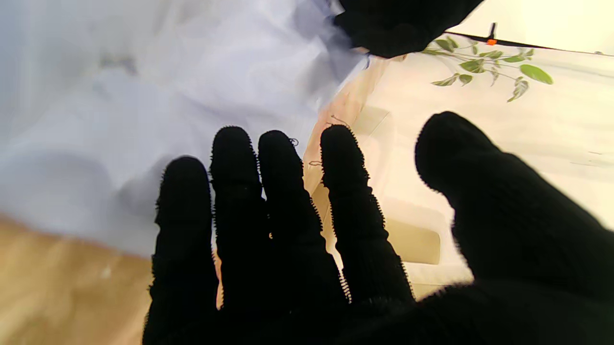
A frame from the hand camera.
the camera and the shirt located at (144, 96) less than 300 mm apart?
yes
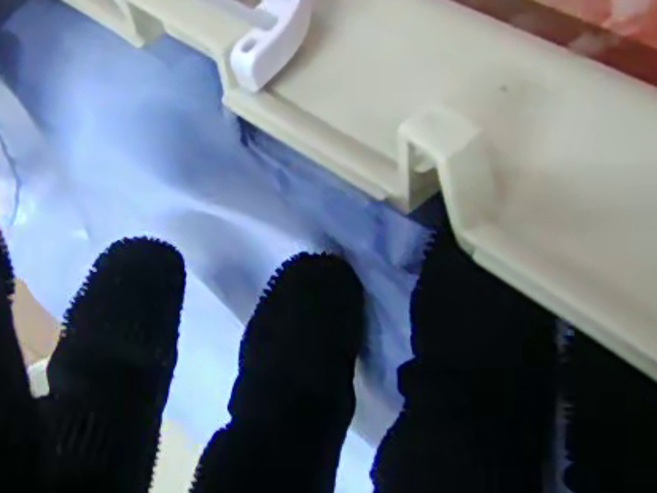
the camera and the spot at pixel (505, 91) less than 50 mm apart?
no
